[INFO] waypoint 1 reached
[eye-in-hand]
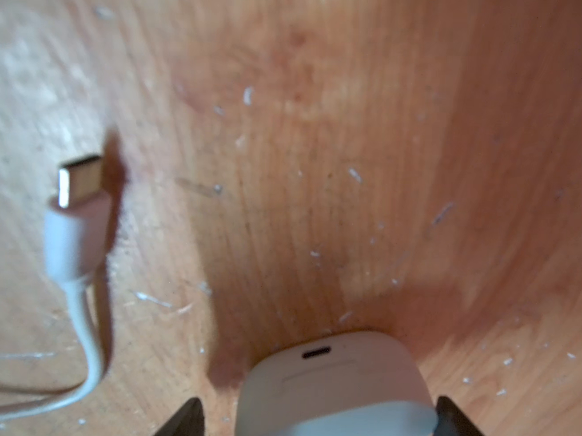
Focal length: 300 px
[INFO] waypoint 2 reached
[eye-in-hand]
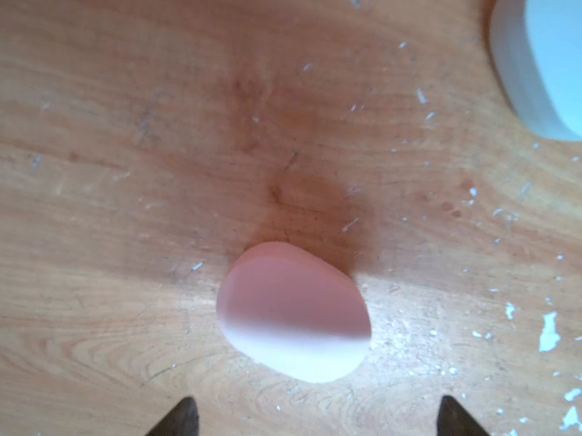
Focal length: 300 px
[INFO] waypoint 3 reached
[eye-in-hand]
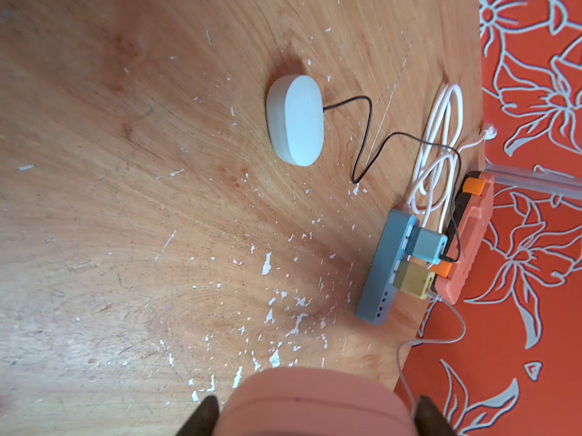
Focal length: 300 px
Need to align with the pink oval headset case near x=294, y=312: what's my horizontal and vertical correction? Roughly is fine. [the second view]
The in-plane displacement between the gripper axis and the pink oval headset case near x=294, y=312 amounts to 8 mm left and 18 mm up.
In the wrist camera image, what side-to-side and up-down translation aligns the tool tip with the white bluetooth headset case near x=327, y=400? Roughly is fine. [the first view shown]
For the TCP to aim directly at the white bluetooth headset case near x=327, y=400, the required in-plane correction is 3 mm right and 20 mm up.
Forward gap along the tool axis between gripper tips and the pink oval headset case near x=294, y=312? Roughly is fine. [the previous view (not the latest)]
The approach-axis offset between the TCP and the pink oval headset case near x=294, y=312 is 23 mm.
